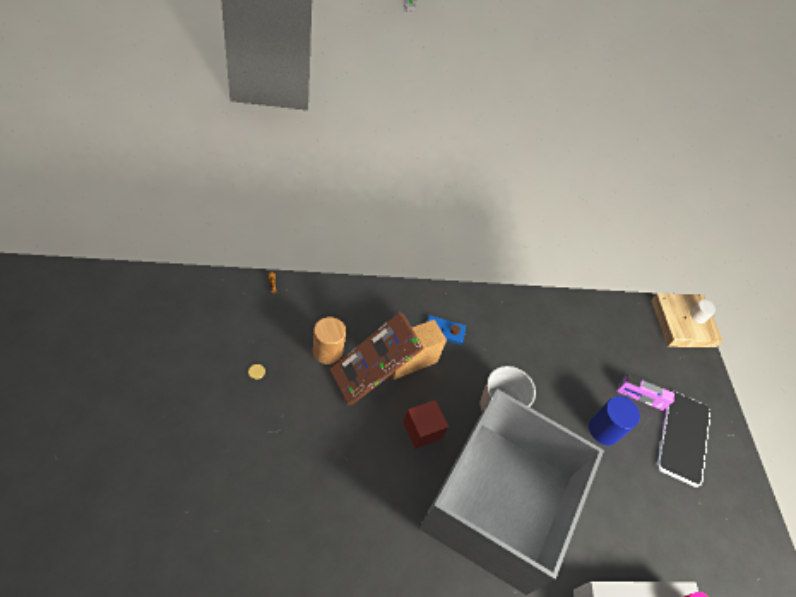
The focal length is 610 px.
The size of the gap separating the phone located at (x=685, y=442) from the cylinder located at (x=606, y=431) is 7 cm.
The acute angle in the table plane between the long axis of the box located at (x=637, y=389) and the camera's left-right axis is 22°.
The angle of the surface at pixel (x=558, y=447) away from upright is 0°.
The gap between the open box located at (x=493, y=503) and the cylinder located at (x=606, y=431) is 8 cm.
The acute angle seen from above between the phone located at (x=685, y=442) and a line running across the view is 66°.
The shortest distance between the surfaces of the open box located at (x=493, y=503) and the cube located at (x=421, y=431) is 3 cm.
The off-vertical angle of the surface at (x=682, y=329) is 89°.
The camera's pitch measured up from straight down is 36°.
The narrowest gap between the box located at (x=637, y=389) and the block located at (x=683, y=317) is 12 cm.
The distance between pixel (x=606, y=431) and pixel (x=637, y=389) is 11 cm.
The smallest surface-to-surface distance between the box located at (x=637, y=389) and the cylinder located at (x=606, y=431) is 5 cm.
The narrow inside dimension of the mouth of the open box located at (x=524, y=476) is 16 cm.
